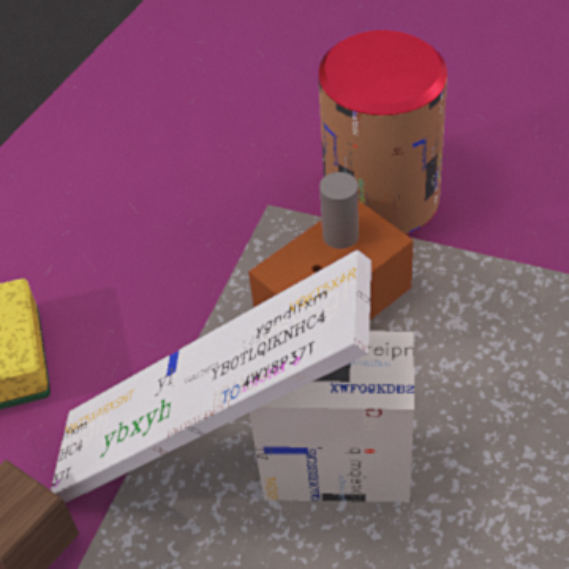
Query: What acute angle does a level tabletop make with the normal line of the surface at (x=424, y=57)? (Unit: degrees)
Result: 89
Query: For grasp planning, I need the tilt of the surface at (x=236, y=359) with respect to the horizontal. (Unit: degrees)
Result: 40
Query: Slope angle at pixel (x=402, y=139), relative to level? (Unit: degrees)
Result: 90
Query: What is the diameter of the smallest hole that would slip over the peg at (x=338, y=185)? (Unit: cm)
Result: 2.1
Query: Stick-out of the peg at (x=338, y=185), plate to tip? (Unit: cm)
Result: 4.0
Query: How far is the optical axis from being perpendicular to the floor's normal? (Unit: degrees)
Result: 50
